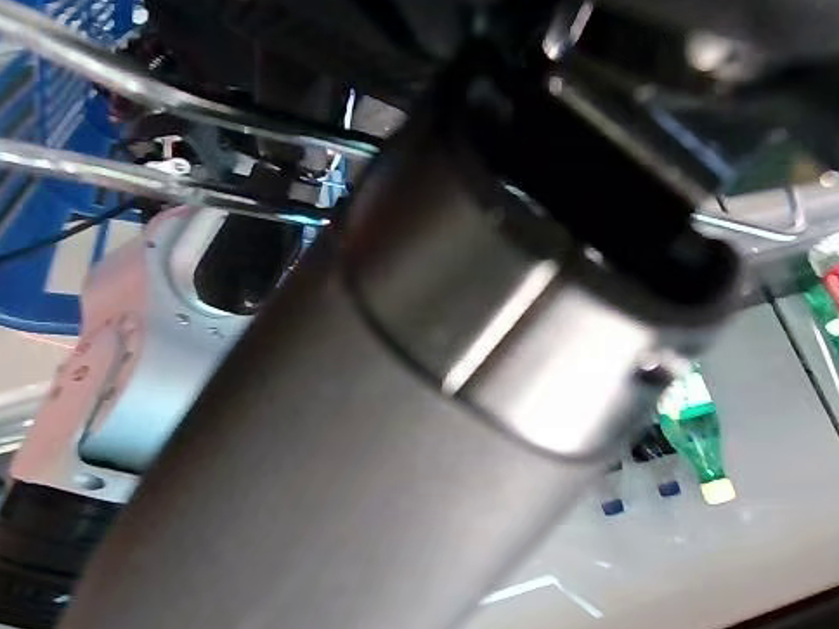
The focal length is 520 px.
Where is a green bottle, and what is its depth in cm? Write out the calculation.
Position in the image: (689, 413)
Edge pixels: (675, 448), (718, 429)
Size in pixels = sqrt((718 - 675)**2 + (448 - 429)**2) = 47 px
Physical size ~ 4.7 cm
Distance from the camera = focal length * physical size / size in pixels = 520 * 4.7 / 47 = 52.0 cm
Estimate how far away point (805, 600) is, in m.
0.66
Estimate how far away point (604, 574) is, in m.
0.68
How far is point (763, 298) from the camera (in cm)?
81.6
